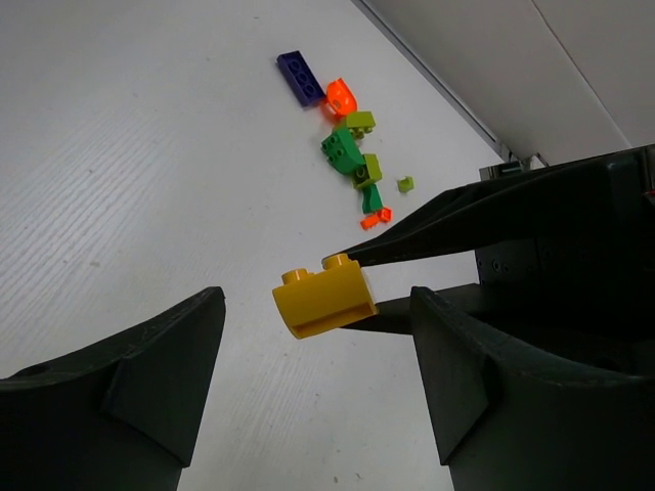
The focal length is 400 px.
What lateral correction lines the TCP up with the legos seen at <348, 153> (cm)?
Right by 2.7 cm

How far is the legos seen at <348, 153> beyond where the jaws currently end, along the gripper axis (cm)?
28.4 cm

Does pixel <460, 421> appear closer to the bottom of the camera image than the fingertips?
Yes

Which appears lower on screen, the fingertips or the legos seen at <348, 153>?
The fingertips

